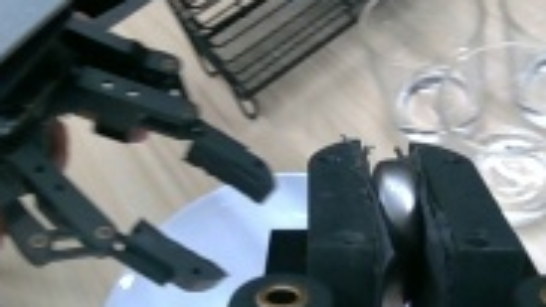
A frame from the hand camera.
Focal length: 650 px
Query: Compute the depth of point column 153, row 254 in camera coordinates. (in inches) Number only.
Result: 9.5
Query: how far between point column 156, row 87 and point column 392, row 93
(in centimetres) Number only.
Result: 16.4
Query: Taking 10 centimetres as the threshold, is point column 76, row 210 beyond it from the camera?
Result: yes
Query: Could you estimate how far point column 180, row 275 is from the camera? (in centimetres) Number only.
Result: 24.5
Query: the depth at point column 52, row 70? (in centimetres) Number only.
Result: 25.4
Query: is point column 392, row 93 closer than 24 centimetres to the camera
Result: no
